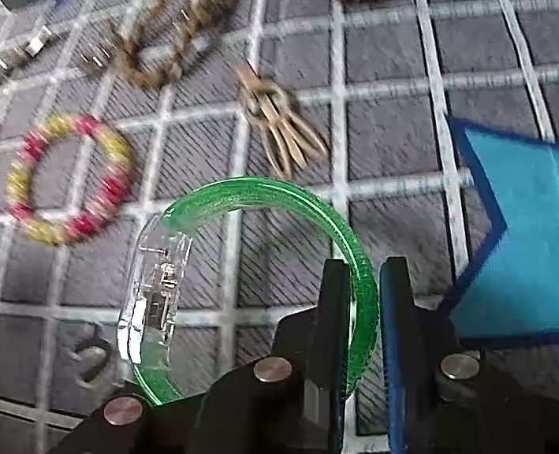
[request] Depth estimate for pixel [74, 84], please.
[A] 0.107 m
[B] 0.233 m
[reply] B
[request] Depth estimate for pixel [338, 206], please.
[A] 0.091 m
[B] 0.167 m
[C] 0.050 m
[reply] B
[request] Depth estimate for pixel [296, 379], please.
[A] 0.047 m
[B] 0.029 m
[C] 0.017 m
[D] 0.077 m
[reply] D
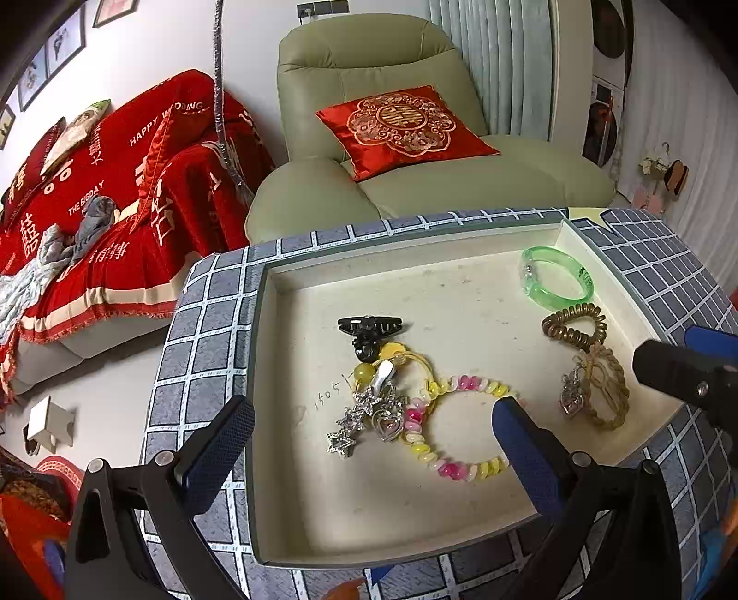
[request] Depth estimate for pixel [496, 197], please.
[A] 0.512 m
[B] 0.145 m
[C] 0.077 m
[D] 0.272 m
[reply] A
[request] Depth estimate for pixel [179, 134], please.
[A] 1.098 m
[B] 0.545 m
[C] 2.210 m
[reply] B
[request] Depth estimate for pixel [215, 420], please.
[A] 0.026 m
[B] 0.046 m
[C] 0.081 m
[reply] C
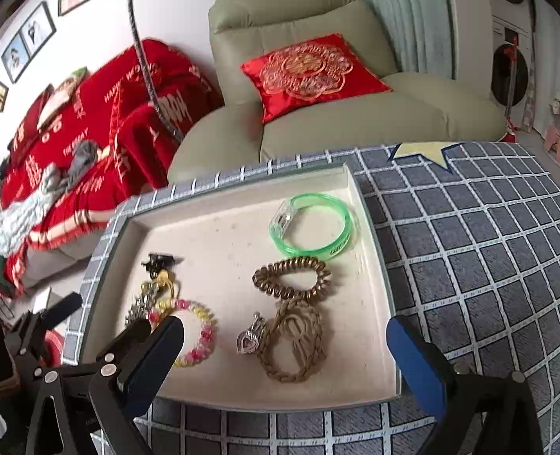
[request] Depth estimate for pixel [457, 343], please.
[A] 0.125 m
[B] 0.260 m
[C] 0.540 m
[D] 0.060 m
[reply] A
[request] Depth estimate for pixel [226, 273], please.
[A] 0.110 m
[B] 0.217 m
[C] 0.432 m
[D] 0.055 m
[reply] B
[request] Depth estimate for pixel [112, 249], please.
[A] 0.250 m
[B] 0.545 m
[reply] A
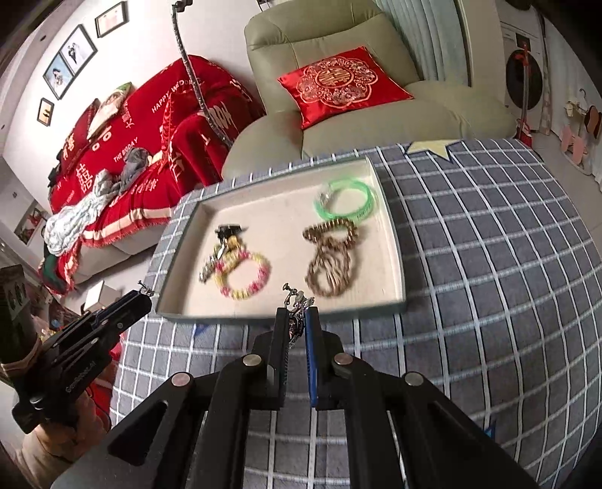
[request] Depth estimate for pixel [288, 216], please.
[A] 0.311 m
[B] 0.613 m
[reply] A
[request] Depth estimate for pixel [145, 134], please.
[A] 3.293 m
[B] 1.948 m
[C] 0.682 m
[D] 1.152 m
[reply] D
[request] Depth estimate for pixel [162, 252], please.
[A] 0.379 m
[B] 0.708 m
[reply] A
